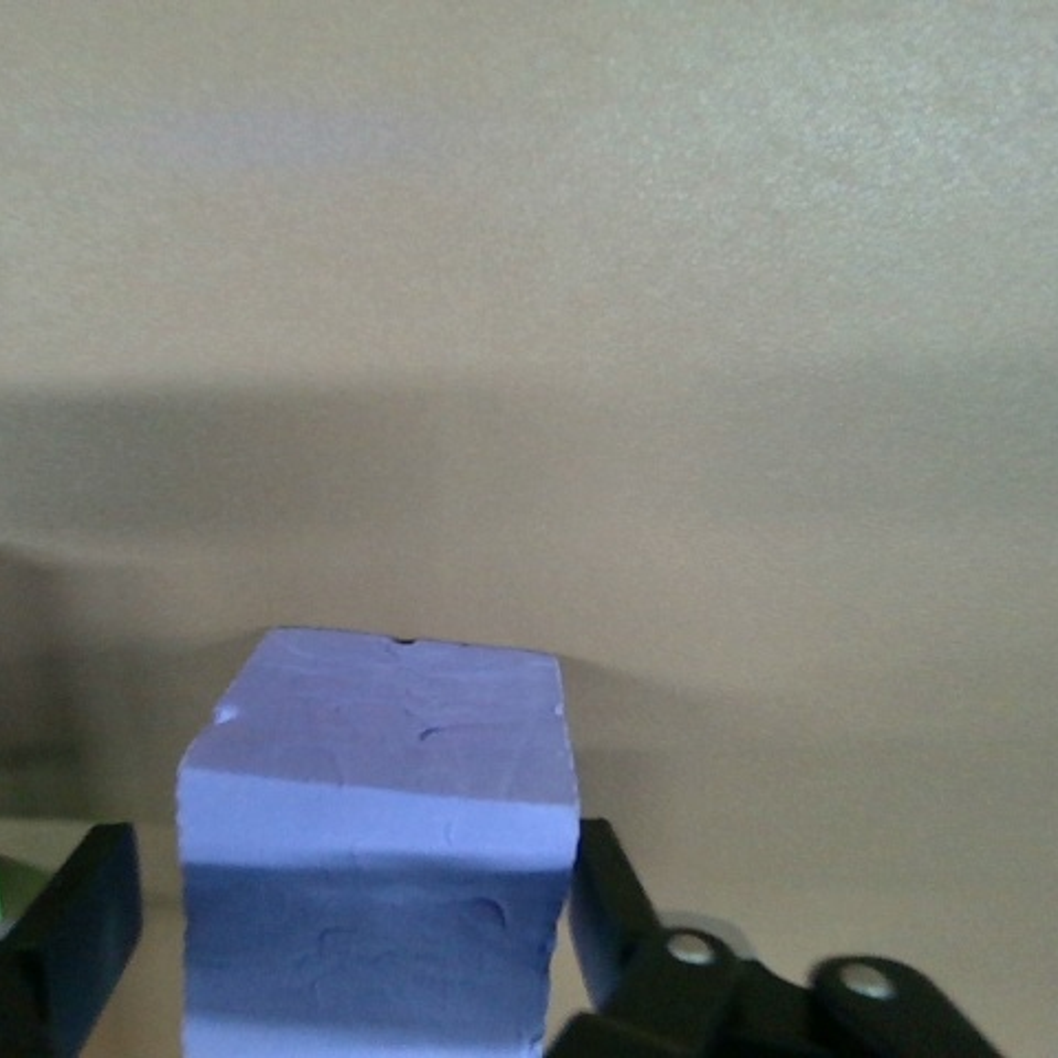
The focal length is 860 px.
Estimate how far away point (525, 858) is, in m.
0.12
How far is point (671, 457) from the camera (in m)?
0.17
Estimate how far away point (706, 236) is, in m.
0.15
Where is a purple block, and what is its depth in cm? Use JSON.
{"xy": [378, 787], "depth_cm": 12.5}
